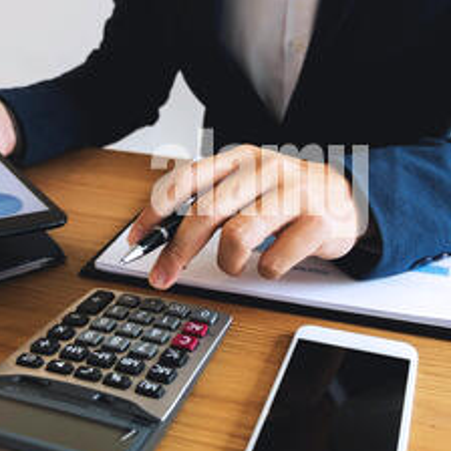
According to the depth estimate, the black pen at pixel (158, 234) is 46.3 cm from the camera.
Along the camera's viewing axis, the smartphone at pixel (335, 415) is 36.4 cm out.
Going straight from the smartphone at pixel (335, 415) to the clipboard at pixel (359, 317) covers 10.0 cm.
